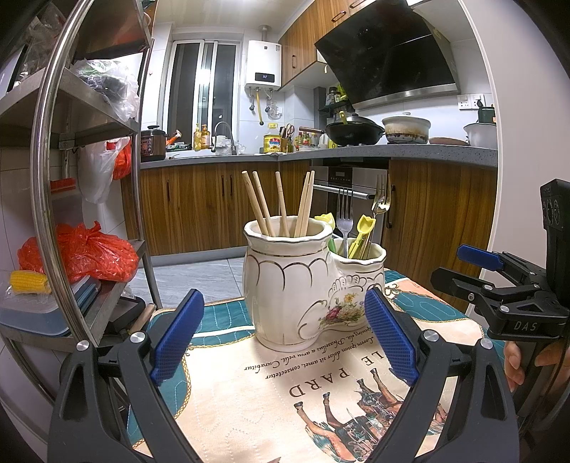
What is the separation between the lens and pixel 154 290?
765 mm

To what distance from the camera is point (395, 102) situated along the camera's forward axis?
1.125m

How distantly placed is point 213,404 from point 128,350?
0.456 ft

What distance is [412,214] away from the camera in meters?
0.611

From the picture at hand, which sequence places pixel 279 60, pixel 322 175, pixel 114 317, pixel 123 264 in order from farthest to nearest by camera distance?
pixel 279 60 > pixel 322 175 > pixel 114 317 > pixel 123 264

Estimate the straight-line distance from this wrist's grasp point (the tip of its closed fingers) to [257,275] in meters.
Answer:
0.065

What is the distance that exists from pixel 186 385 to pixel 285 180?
4.945 feet

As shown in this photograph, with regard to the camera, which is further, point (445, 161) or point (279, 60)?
point (279, 60)

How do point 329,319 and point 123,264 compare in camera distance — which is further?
point 123,264

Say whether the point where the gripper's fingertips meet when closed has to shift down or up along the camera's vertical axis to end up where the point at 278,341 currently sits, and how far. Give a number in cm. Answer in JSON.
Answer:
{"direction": "down", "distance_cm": 7.8}

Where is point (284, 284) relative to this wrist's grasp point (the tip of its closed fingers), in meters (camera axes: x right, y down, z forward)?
(0.002, 0.009, 0.053)

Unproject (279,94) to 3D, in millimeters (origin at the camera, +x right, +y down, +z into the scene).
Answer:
(-33, -1427, 1936)

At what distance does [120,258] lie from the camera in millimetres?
452

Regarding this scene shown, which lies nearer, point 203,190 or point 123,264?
point 123,264

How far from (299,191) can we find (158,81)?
1686mm

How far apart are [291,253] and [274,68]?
224.6 cm

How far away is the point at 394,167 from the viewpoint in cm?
65.2

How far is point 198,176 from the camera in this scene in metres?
1.432

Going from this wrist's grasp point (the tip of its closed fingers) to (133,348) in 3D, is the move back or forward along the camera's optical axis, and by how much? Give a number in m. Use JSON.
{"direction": "back", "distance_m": 0.073}

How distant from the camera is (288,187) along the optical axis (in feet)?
5.011

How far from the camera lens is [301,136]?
1840 millimetres

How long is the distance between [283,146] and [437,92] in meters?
1.411

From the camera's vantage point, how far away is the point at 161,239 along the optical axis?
57.14 inches

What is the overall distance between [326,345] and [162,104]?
236.7 centimetres

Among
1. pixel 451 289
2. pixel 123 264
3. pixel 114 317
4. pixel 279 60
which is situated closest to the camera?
pixel 451 289

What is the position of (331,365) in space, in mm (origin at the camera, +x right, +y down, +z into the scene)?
(51, 137, 195)

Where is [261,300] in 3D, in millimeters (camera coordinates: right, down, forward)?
(-19, 60, 193)
